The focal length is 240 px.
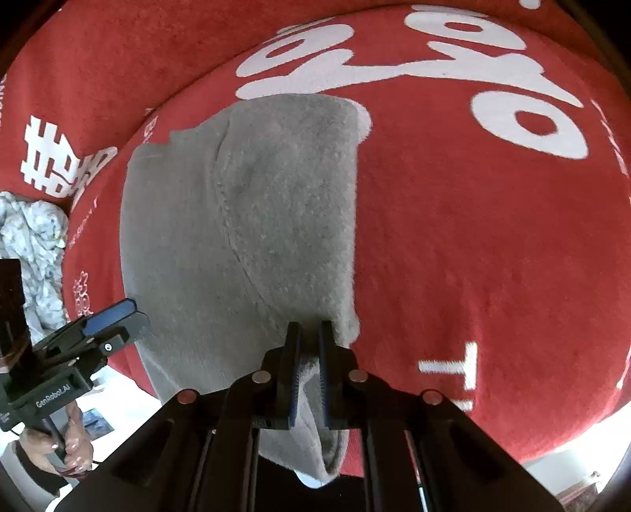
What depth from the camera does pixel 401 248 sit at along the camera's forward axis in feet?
0.46

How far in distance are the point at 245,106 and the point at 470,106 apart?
16.6 cm

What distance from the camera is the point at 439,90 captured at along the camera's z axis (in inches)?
5.00

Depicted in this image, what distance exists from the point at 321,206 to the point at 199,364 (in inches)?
5.13

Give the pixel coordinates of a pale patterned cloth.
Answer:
(32,240)

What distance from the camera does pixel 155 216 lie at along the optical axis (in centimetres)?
16.7

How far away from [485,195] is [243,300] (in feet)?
0.53

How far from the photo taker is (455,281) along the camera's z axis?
0.13 m

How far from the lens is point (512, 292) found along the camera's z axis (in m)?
0.11

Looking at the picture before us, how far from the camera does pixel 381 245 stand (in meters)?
0.14

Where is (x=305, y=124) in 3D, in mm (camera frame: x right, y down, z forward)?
(-3, -84, 124)

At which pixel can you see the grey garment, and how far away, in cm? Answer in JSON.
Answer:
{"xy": [245, 220], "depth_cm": 13.0}

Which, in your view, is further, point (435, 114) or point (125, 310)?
point (125, 310)

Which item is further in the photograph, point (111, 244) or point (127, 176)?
point (111, 244)

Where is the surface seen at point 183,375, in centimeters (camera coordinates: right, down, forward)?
(-9.6, 8.2, 15.3)

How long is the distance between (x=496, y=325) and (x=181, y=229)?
21.8 centimetres

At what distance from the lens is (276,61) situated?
0.19 metres

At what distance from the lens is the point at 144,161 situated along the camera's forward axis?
0.642 ft

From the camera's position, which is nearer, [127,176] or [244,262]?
[244,262]
